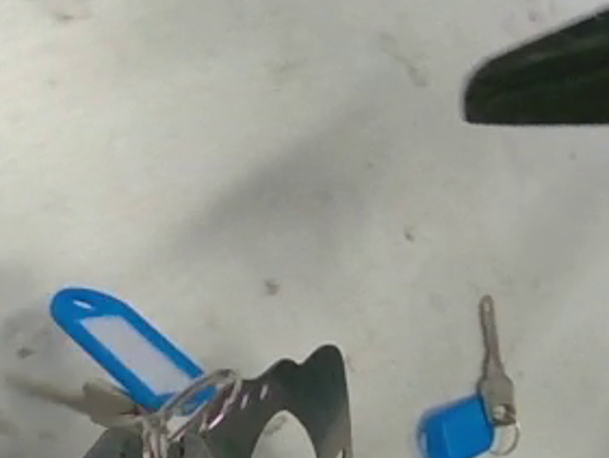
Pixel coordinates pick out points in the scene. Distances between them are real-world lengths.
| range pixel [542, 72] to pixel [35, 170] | 13.5 centimetres |
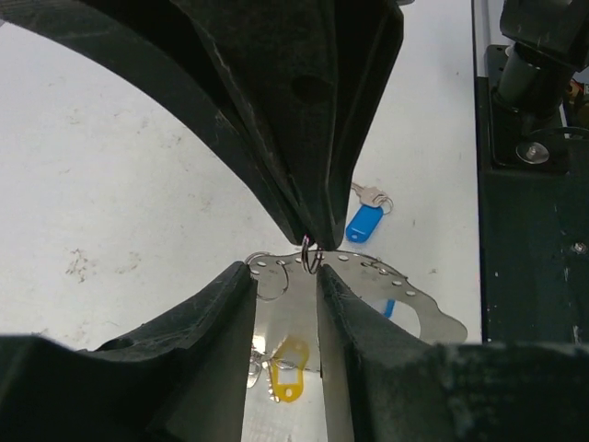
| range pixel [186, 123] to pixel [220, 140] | 0.9 centimetres |
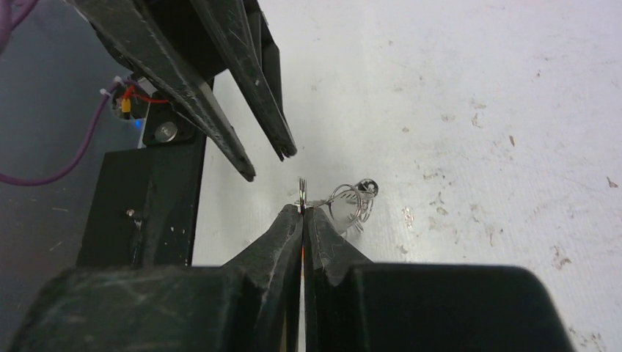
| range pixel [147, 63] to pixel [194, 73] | 2.3 centimetres |
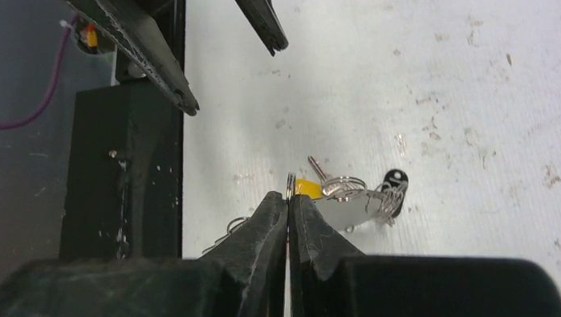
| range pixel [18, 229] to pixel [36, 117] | 13.6 centimetres |
